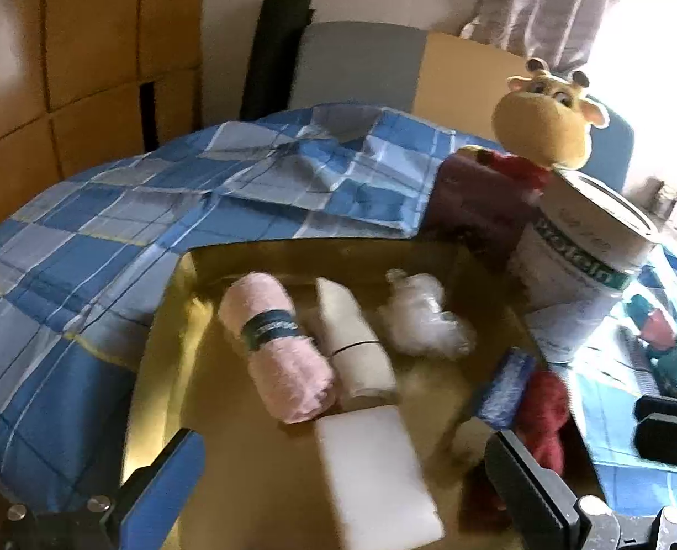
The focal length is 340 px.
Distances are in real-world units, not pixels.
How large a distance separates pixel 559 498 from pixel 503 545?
156 mm

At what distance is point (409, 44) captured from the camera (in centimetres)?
83.4

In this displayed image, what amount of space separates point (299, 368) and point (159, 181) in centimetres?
50.0

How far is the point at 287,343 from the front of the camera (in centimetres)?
22.0

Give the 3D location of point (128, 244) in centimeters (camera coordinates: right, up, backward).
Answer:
(-27.1, 5.0, -38.0)

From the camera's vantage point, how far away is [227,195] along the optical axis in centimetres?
46.7

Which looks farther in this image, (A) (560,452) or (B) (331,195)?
(B) (331,195)

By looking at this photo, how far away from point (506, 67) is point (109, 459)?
1202mm

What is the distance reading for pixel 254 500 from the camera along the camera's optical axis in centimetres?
17.1

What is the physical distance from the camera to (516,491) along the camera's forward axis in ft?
0.236

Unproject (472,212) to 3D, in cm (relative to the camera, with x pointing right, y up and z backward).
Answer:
(13.8, 6.8, -32.9)

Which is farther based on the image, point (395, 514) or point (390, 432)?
point (390, 432)

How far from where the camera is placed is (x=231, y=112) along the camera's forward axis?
4.198ft

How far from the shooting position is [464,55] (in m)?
0.816

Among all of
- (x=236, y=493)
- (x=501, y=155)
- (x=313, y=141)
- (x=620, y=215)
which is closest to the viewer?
(x=236, y=493)

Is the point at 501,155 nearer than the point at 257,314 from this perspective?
No

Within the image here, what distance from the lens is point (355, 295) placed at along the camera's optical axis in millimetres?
317

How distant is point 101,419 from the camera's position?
0.197m

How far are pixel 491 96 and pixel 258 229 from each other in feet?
2.796

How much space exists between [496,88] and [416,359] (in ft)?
3.112

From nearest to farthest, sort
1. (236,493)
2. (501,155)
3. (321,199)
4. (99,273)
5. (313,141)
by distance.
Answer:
(236,493), (99,273), (501,155), (321,199), (313,141)

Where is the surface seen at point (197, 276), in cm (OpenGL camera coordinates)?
(-13.4, 0.2, -30.4)

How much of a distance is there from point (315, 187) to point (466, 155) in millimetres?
234
